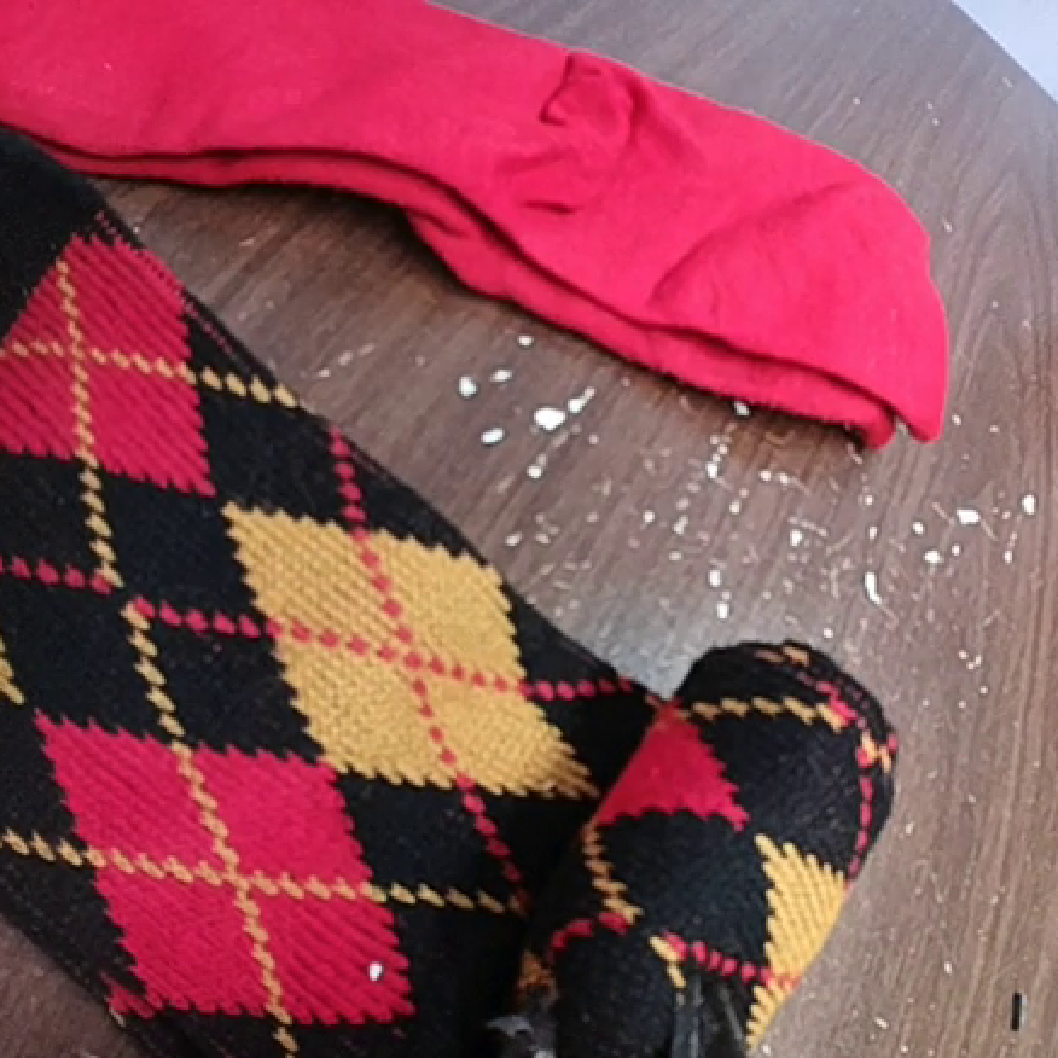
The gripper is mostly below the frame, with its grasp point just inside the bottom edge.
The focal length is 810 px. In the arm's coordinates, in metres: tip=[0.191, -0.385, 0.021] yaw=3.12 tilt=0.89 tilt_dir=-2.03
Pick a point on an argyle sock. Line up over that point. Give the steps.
Argyle sock: at (718, 858)
Spot straight below the gripper: (621, 1017)
Error right in the image ≈ 0.004 m
Error up in the image ≈ 0.020 m
Image right, in the arm's axes = (cos(yaw), sin(yaw)) = (cos(3.12), sin(3.12)) = (-1.000, 0.022)
Image up, in the arm's axes = (-sin(yaw), cos(yaw)) = (-0.022, -1.000)
Move = error right · image right + error up · image up = 0.004 · (-1.000, 0.022) + 0.020 · (-0.022, -1.000) = (-0.004, -0.020) m
Target = tip + move = (0.191, -0.385) + (-0.004, -0.020) = (0.187, -0.405) m
Distance to move = √((-0.004)² + (-0.020)²) = 0.02040 m
Lined up already (within 0.02 m)? 0.02040 ≥ 0.02, so no
